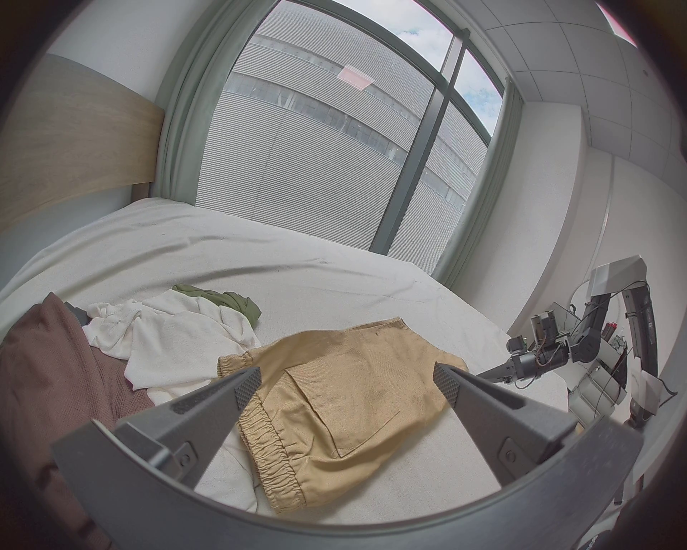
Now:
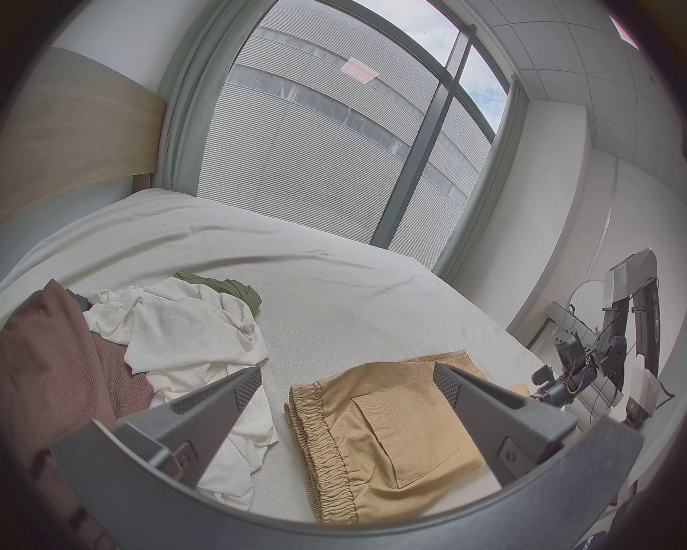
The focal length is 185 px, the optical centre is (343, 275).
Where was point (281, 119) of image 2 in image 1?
[278, 126]
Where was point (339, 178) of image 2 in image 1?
[336, 184]
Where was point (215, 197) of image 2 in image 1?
[213, 205]
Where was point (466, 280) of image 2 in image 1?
[466, 283]
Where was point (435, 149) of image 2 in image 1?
[432, 154]
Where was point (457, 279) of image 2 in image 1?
[457, 282]
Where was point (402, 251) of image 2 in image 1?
[402, 256]
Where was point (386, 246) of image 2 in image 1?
[386, 252]
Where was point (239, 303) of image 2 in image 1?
[238, 316]
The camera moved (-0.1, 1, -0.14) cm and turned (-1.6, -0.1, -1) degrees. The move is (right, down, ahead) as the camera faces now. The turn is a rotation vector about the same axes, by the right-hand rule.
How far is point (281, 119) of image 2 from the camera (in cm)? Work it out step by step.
In image 1: (278, 126)
Lens distortion: too large to triangulate
Estimated depth ≈ 84.7 cm
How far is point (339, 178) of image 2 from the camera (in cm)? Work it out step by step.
In image 1: (336, 184)
Lens distortion: too large to triangulate
Estimated depth ≈ 116.4 cm
